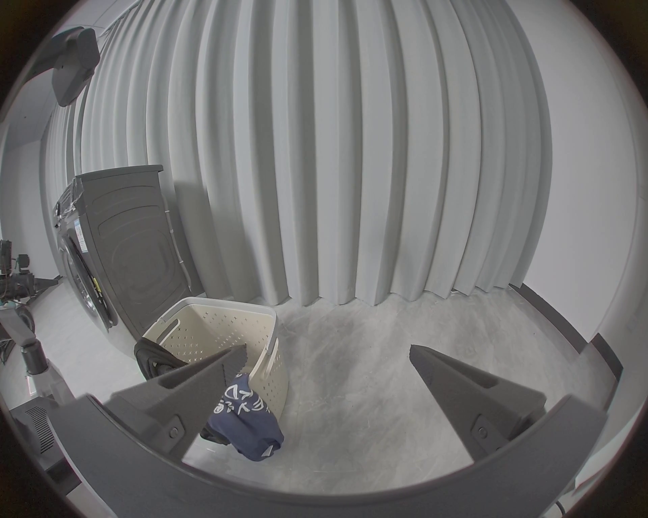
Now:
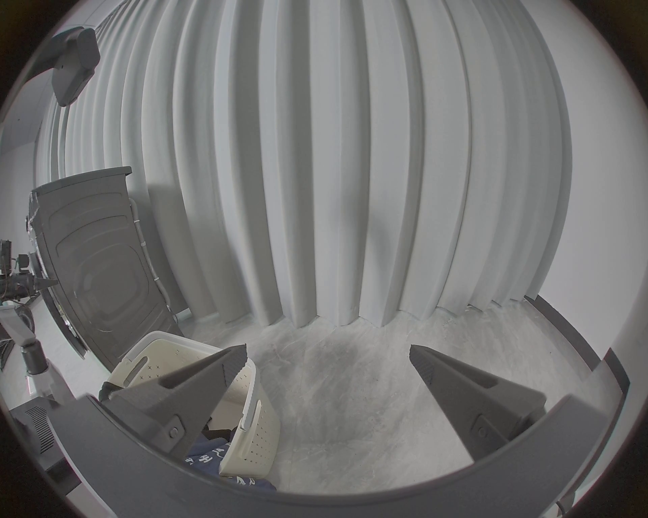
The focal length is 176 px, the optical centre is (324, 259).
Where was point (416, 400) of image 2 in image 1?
[404, 363]
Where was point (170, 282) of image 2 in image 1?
[190, 268]
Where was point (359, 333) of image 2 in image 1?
[356, 311]
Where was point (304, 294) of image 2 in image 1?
[308, 276]
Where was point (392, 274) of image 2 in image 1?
[381, 258]
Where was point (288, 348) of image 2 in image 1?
[294, 323]
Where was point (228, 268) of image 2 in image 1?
[244, 254]
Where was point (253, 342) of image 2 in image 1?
hidden
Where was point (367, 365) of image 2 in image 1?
[362, 335]
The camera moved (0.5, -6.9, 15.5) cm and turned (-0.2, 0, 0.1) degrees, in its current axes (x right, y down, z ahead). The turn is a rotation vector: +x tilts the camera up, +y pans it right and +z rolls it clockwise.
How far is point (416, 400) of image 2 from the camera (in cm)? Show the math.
Match in image 1: (404, 363)
Lens distortion: too large to triangulate
Depth by eye ≈ 47.4 cm
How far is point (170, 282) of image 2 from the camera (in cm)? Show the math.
Match in image 1: (190, 268)
Lens distortion: too large to triangulate
Depth by eye ≈ 72.0 cm
